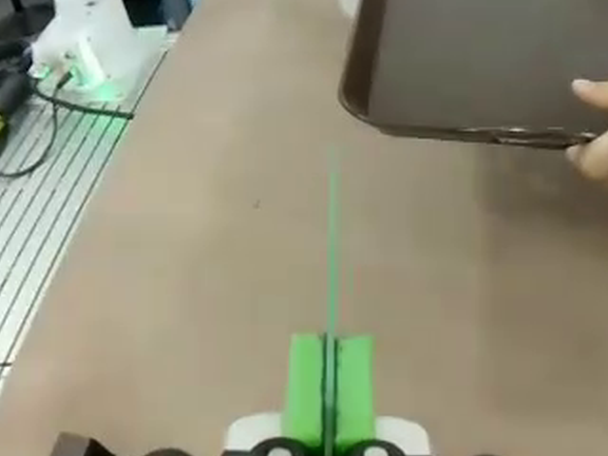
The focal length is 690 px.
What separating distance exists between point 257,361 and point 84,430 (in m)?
0.153

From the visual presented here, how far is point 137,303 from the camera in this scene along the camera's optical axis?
604 millimetres

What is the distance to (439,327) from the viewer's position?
542 mm

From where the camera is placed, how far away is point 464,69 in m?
0.485

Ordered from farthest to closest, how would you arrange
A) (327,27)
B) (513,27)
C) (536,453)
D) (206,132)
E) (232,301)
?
(327,27) > (206,132) > (232,301) > (513,27) > (536,453)

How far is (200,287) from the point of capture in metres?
0.608

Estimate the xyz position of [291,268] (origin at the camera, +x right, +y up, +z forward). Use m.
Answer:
(-0.011, -0.037, 0.610)

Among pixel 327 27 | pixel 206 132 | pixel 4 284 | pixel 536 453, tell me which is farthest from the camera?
pixel 327 27

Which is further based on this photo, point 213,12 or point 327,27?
point 213,12

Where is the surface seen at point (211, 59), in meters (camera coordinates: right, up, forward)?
(-0.123, 0.223, 0.880)

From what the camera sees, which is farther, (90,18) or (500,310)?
(90,18)

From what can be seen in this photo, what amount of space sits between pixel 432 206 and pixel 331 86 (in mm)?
234

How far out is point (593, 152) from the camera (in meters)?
0.373

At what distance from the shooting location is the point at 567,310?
1.751 feet

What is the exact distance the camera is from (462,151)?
2.268ft

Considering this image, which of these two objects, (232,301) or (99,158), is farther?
(99,158)

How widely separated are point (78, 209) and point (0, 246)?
0.123 metres

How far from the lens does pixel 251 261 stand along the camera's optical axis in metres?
0.621

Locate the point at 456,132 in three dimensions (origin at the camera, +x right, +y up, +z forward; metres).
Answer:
(0.096, 0.060, 0.417)

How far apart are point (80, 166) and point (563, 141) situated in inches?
30.01

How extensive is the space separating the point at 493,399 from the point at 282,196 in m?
0.297

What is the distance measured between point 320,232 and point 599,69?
29.2 cm

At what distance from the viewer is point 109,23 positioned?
106.4cm
